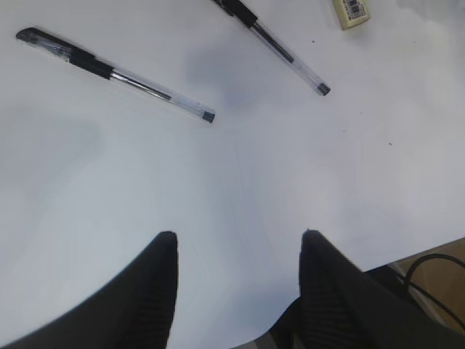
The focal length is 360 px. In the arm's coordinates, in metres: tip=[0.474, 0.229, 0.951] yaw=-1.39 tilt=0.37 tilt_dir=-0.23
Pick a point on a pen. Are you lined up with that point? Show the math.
Pen: pixel (34, 36)
Going straight down, the gripper lands at: (203, 195)
Offset right in the picture ≈ -0.122 m
Offset up in the picture ≈ 0.117 m
Picture right, in the arm's axes = (cos(yaw), sin(yaw)) = (cos(-1.39), sin(-1.39)) = (0.180, -0.984)
Picture up, in the arm's axes = (-sin(yaw), cos(yaw)) = (0.984, 0.180)
Move = offset right × picture right + offset up × picture up = -0.122 × (0.180, -0.984) + 0.117 × (0.984, 0.180) = (0.093, 0.141) m
Target = tip + move = (0.474, 0.229) + (0.093, 0.141) = (0.567, 0.370) m
Distance to move = √(0.093² + 0.141²) = 0.169 m
Lined up (within 0.02 m)? 0.169 ≥ 0.02, so no
